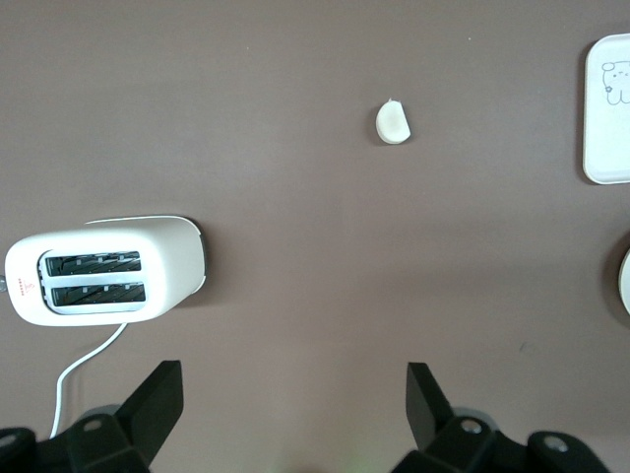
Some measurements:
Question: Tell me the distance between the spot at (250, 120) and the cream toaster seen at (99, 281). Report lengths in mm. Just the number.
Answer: 329

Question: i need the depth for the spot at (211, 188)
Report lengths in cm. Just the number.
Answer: 63.8

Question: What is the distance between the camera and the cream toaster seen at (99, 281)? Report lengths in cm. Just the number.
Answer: 51.7

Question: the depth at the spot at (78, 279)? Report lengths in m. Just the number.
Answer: 0.519

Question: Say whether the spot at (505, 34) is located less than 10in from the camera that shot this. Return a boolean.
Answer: False

